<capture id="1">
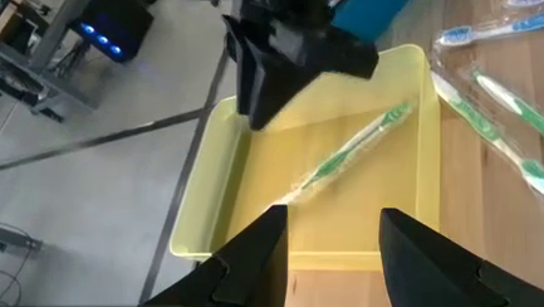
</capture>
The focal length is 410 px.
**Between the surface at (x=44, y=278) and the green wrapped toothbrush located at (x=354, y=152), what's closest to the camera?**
Closer: the green wrapped toothbrush located at (x=354, y=152)

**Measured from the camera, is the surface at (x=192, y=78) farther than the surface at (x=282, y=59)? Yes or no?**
yes

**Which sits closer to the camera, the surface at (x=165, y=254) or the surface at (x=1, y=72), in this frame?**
The nearer one is the surface at (x=165, y=254).

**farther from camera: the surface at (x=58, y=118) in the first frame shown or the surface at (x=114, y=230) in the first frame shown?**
Farther: the surface at (x=58, y=118) in the first frame shown

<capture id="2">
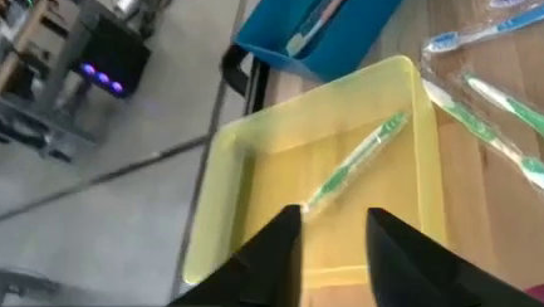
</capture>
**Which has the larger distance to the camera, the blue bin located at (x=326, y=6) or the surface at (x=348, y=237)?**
My answer is the blue bin located at (x=326, y=6).

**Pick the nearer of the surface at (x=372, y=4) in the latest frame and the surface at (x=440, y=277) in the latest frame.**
Should be the surface at (x=440, y=277) in the latest frame.

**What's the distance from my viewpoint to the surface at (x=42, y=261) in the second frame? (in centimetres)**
I'd estimate 329 centimetres.

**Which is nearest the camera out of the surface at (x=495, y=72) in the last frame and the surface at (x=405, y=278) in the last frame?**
The surface at (x=405, y=278) in the last frame is the nearer one.

